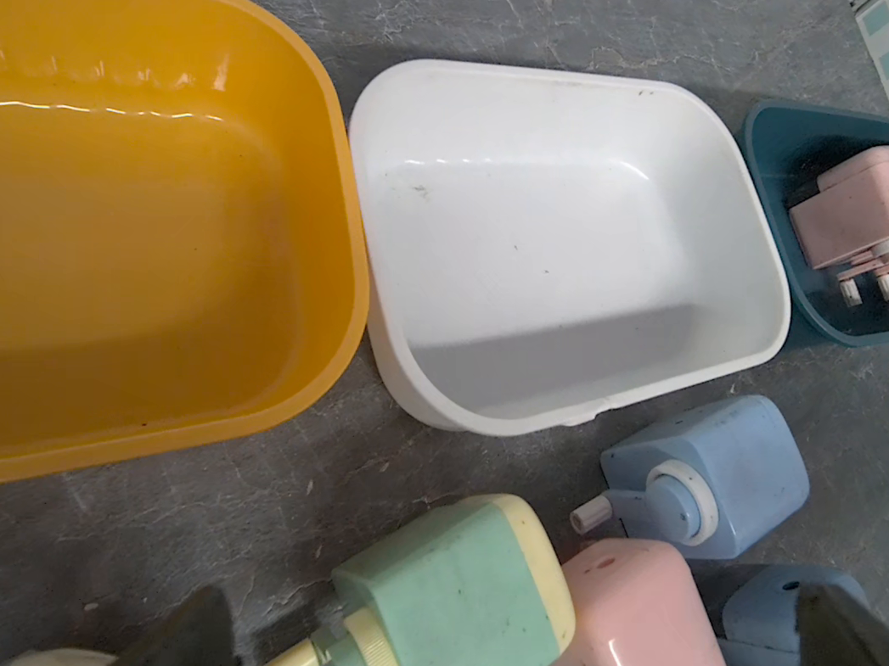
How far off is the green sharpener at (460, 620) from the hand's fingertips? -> 9.6 cm.
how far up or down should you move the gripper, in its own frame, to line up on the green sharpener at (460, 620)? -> Down: 7.7 cm.
